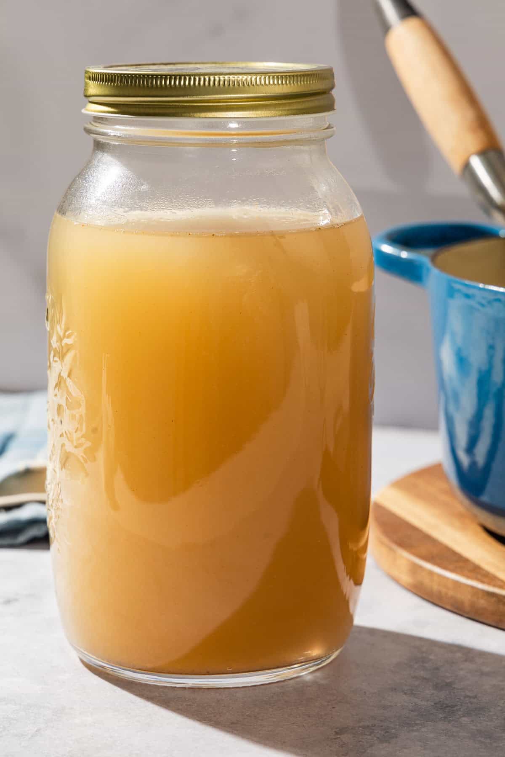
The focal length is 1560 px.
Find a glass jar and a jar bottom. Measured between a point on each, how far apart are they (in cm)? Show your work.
Glass jar: at (211, 377), depth ≈ 56.2 cm
Jar bottom: at (205, 678), depth ≈ 59.4 cm
Difference in the image plane ≈ 11.5 cm
Depth difference = 59.4 − 56.2 = 3.2 cm
Straight-line distance = √(difference in the image plane² + depth difference²) = √(11.5² + 3.2²) = 11.9 cm
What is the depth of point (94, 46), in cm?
87.4
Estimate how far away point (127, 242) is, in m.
0.560
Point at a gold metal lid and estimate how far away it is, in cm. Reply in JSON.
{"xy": [209, 89], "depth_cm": 54.0}
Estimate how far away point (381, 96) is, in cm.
86.6
